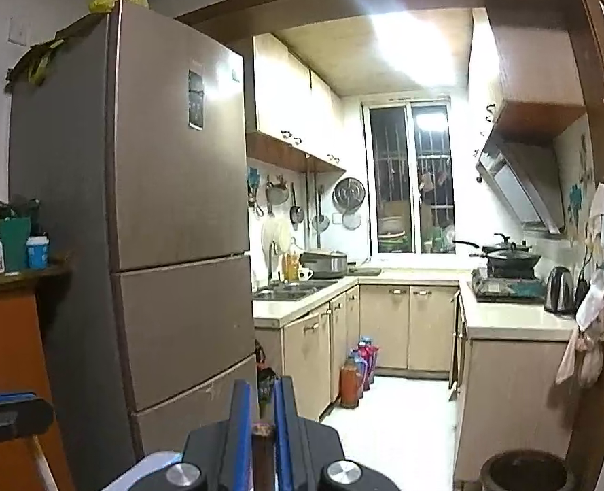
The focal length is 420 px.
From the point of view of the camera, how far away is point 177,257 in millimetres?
1052

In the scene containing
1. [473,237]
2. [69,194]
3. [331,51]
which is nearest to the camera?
[69,194]

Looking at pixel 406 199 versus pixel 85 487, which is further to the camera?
pixel 406 199

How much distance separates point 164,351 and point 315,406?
1.433 metres

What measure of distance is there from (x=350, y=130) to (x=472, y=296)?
1.980 metres

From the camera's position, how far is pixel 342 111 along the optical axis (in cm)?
351.3

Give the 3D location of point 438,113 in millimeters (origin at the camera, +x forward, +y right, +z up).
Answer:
(3406, 1204, 1173)

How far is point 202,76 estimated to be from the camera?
1145 mm

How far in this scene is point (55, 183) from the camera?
0.997 metres

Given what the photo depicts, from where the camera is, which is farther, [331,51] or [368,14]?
[331,51]

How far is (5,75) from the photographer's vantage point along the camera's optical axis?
1.094 m

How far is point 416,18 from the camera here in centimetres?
205.7

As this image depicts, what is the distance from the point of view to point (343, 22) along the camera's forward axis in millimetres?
2146

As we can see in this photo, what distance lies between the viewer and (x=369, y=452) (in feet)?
6.559

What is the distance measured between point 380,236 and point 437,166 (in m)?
0.806

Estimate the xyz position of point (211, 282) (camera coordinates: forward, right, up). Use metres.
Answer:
(1.182, -0.260, -0.105)

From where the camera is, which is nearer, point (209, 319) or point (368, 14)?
point (209, 319)

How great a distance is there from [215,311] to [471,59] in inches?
89.15

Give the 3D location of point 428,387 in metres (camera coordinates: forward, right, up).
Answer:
(2.859, 0.952, -1.019)

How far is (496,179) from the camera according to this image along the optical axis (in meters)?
2.575

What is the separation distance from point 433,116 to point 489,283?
1961mm

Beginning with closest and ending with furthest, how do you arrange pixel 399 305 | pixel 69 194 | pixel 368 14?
pixel 69 194 → pixel 368 14 → pixel 399 305

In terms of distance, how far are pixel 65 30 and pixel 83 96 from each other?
0.951ft
